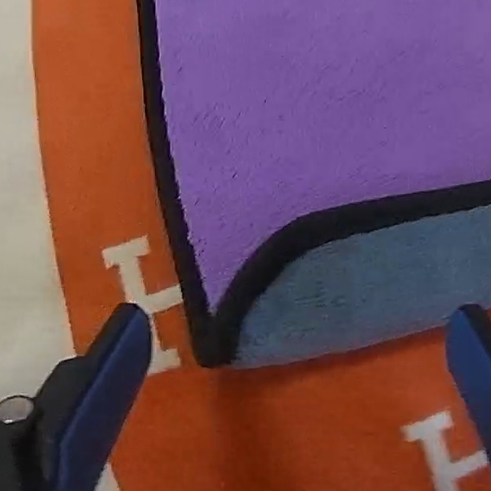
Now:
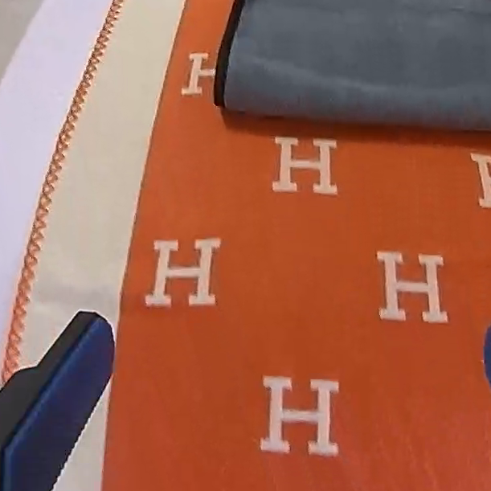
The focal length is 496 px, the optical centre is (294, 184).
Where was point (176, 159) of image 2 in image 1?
[88, 85]
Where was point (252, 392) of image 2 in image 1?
[394, 461]
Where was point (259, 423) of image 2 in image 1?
out of view
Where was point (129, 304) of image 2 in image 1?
hidden
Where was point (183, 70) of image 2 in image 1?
out of view
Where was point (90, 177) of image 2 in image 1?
out of view
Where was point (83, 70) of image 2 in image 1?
out of view
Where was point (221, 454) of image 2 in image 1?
out of view
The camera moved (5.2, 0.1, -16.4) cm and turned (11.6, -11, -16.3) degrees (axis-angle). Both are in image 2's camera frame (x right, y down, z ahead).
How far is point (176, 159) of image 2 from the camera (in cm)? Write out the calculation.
Match in image 1: (88, 85)
Lens distortion: too large to triangulate
Estimated depth ~ 36.1 cm
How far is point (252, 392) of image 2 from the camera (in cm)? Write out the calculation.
Match in image 1: (394, 461)
Lens distortion: too large to triangulate
Estimated depth ~ 27.9 cm
